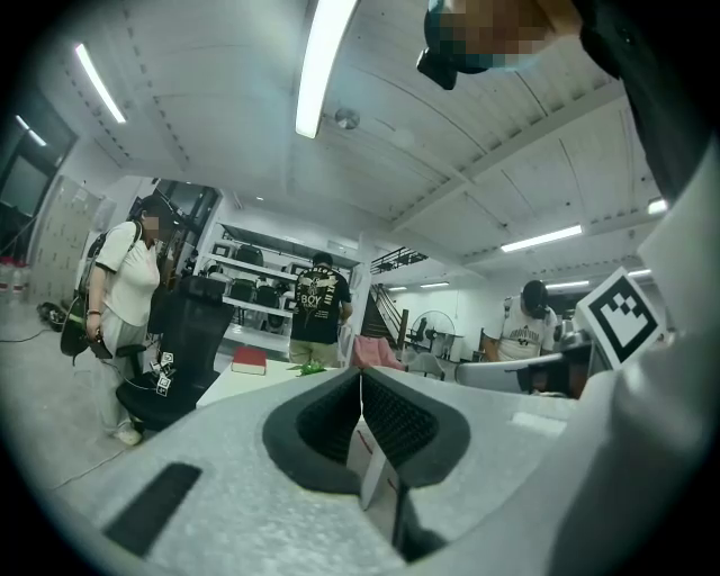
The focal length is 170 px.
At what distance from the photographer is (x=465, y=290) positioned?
15.906ft

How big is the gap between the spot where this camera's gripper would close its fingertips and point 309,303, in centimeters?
141.6

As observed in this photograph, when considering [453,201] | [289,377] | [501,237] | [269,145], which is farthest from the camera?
[501,237]

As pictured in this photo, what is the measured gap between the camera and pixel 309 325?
143.2cm

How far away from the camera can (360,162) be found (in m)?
1.838

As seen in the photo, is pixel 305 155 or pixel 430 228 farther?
pixel 430 228

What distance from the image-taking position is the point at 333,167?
1.976m

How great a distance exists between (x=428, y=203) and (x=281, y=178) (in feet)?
6.713

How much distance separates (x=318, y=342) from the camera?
1.433 m

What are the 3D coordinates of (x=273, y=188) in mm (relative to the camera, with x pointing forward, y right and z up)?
(2350, -1397, 1565)

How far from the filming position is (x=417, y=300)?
640.1 centimetres

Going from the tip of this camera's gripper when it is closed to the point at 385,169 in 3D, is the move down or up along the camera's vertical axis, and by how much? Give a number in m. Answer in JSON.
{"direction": "up", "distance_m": 1.508}

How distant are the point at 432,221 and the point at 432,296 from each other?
378.3 cm

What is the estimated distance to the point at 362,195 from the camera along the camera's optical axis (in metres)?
2.478

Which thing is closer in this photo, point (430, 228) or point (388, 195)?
point (388, 195)

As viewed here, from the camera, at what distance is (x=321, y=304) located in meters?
1.451

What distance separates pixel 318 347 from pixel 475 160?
8.214 feet

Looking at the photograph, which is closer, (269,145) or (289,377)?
(289,377)

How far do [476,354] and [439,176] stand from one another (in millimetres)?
4300

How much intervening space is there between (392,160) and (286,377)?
2295 mm

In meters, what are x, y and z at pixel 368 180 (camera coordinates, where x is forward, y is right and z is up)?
(2.145, 0.108, 1.460)

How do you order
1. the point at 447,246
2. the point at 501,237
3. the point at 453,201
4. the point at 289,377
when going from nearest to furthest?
the point at 289,377
the point at 453,201
the point at 501,237
the point at 447,246

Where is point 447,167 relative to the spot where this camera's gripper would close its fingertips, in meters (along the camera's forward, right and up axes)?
(1.256, 0.841, 1.218)

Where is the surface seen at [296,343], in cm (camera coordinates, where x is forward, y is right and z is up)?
(144.4, -58.3, -53.1)

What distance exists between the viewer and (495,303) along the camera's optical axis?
3890 millimetres

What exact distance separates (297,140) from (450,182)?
6.263ft

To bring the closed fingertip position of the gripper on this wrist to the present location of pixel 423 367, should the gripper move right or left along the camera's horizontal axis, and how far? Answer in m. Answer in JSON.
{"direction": "right", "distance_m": 0.881}
